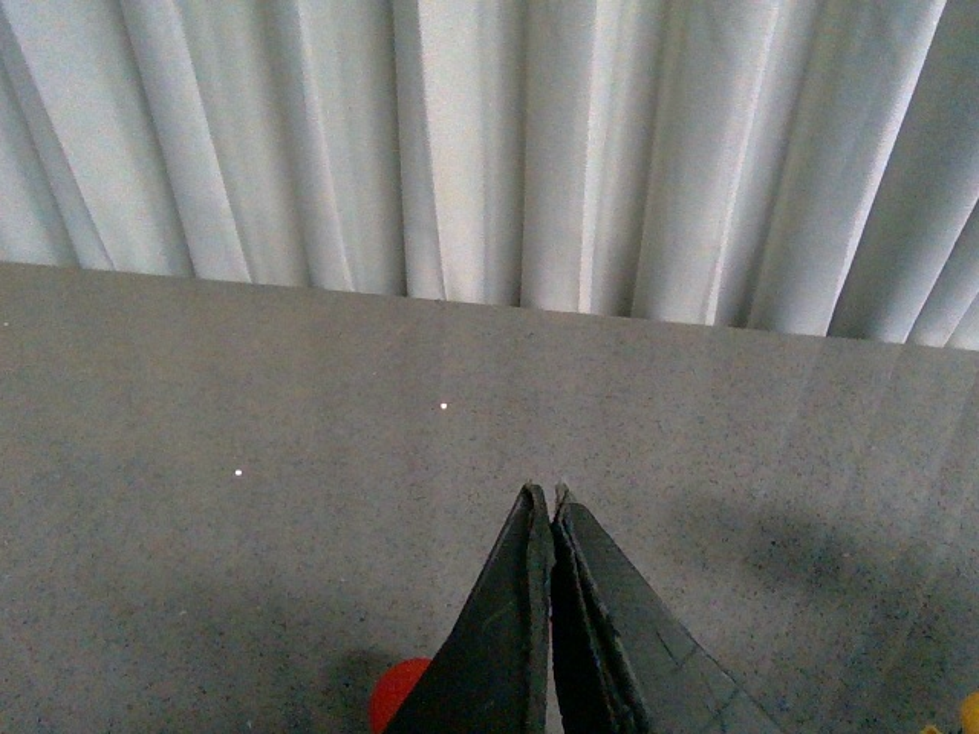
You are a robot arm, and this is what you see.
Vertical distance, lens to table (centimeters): 30
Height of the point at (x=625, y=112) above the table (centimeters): 22
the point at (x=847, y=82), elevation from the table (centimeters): 25
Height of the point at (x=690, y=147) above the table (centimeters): 19
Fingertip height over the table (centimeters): 23
